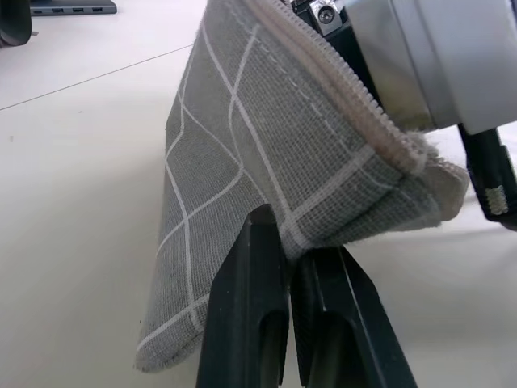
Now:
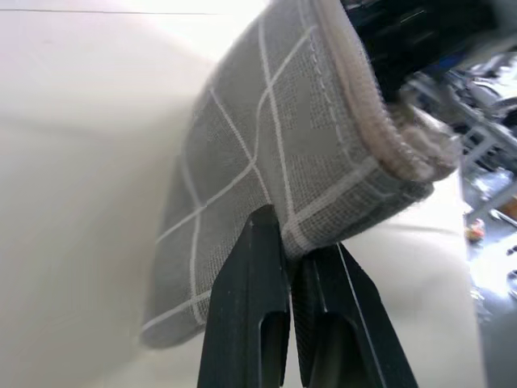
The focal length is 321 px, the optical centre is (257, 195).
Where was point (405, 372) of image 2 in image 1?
on the gripper
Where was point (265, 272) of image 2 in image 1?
on the gripper
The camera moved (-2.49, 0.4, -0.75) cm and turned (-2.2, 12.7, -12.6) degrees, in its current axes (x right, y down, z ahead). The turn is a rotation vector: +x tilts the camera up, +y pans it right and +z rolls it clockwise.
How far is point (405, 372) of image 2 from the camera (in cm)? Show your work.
Same point in image 1: it moves with the camera, so can't triangulate
Depth ≈ 5.3 cm
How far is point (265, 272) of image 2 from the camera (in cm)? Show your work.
Same point in image 1: it moves with the camera, so can't triangulate
Depth ≈ 6.3 cm
